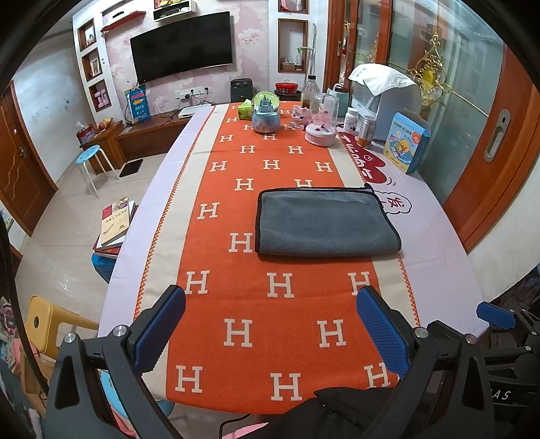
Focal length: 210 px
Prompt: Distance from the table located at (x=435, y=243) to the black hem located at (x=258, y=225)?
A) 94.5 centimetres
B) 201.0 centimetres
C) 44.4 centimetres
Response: C

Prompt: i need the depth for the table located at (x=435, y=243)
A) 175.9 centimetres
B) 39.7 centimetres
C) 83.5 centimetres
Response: B

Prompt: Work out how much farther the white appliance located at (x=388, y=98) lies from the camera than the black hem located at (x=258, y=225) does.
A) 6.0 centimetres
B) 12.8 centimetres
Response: B

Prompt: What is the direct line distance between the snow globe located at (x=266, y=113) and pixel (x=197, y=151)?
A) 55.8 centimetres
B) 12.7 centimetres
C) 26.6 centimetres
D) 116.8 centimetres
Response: C

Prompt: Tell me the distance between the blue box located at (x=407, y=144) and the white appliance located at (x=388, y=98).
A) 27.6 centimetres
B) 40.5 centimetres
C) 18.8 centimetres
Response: C

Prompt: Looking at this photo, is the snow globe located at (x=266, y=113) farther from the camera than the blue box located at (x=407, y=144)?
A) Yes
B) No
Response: A

